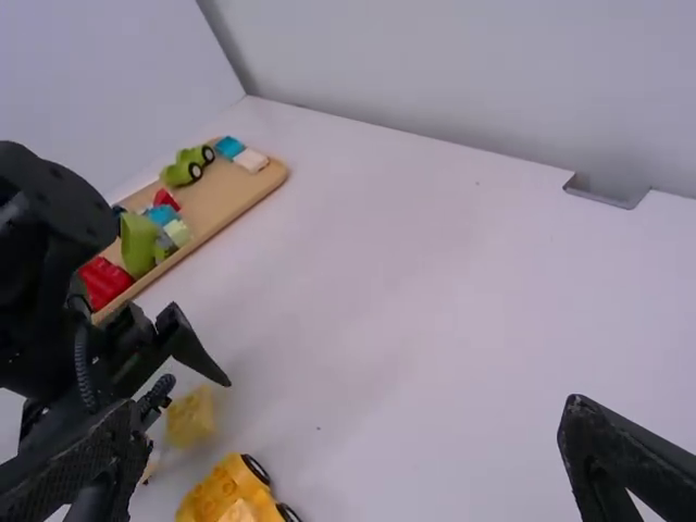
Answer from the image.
(1) Tell me the distance between the block at pixel (191,418) and the point at (248,102).
[1] 41.4 inches
[2] 28.1 inches
[3] 61.1 inches
Solution: 2
(2) Compared with the point at (587,376), is the block at pixel (191,418) closer to the camera?
[1] Yes
[2] No
Solution: 2
(3) How far from the camera would you say the point at (2,204) is?
[1] 4.2 inches
[2] 7.8 inches
Solution: 2
(4) What's farther from the viewpoint: the point at (421,223) or the point at (248,102)?
[1] the point at (248,102)
[2] the point at (421,223)
Solution: 1
(5) How far is the point at (8,330) from where the picture was taken?
[1] 9.0 inches
[2] 27.9 inches
[3] 49.1 inches
[4] 15.9 inches
Solution: 1
(6) Tell me the distance from the viewpoint to the point at (435,75).
[1] 19.8 inches
[2] 77.1 inches
[3] 39.1 inches
Solution: 1
(7) From the camera, how far is the point at (197,121)?
[1] 33.4 inches
[2] 103.8 inches
[3] 58.9 inches
Solution: 1
